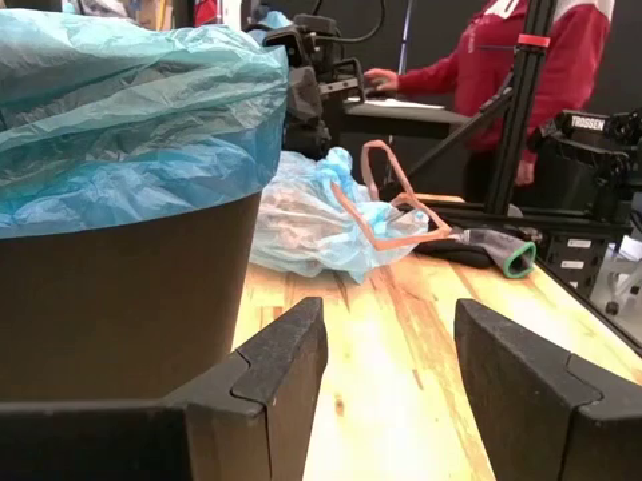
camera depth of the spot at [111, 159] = 14.9 centimetres
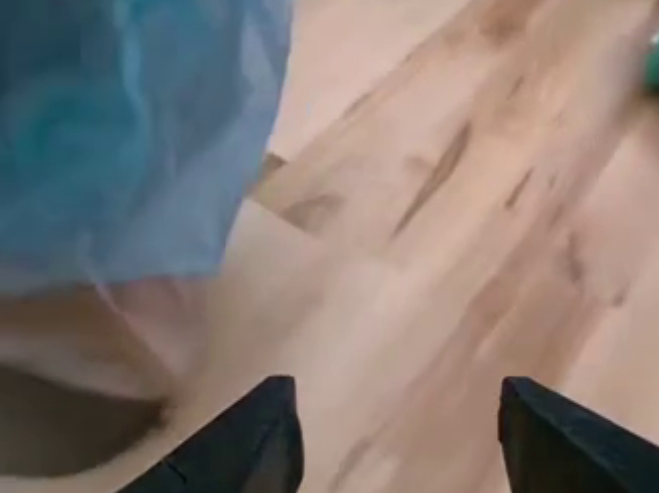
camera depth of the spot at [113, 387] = 20.5 centimetres
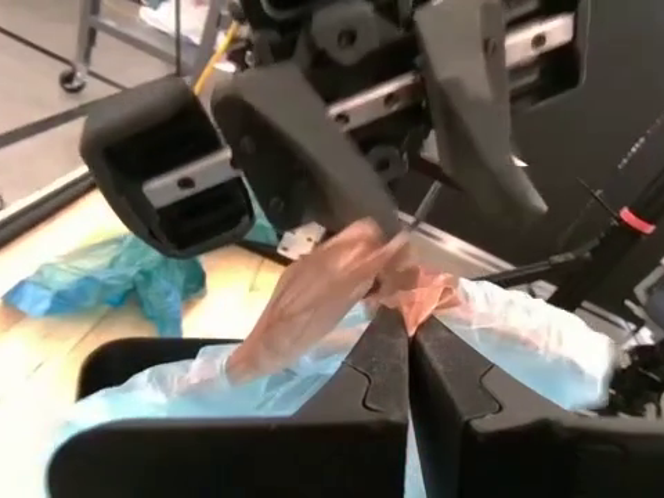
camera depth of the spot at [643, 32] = 218.2 centimetres
